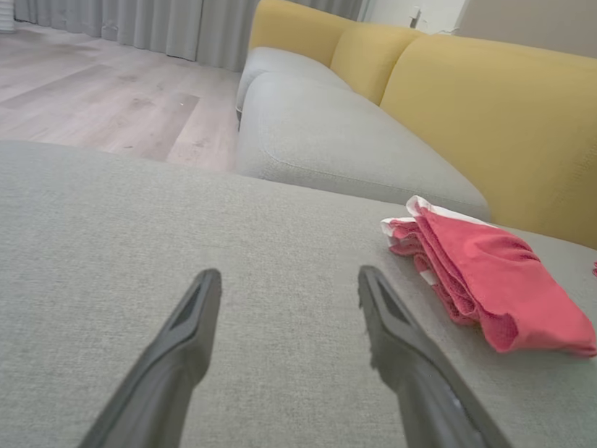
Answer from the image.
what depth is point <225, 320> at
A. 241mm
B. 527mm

A

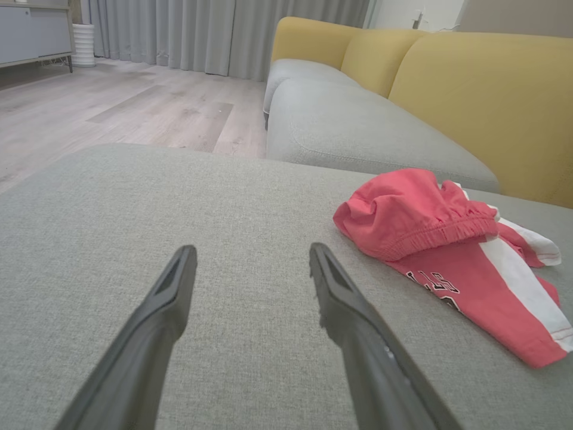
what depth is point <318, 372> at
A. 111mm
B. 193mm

B

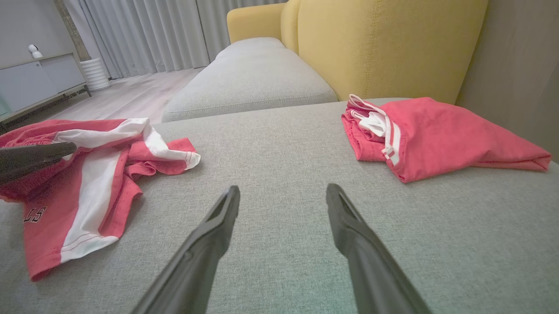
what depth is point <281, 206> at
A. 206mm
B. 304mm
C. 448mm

A

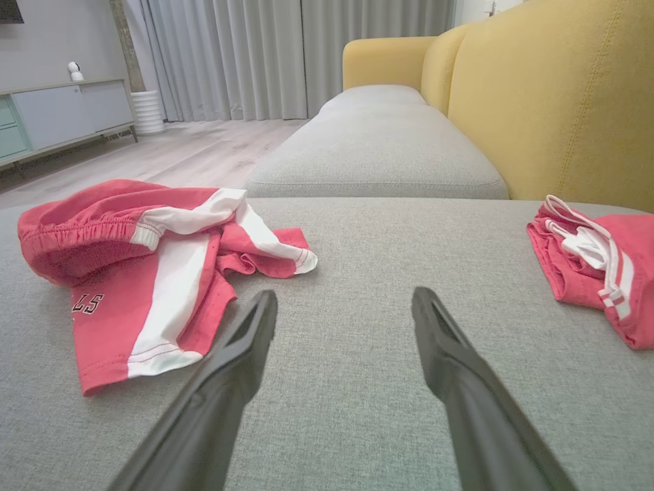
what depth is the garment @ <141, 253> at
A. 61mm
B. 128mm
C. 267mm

C

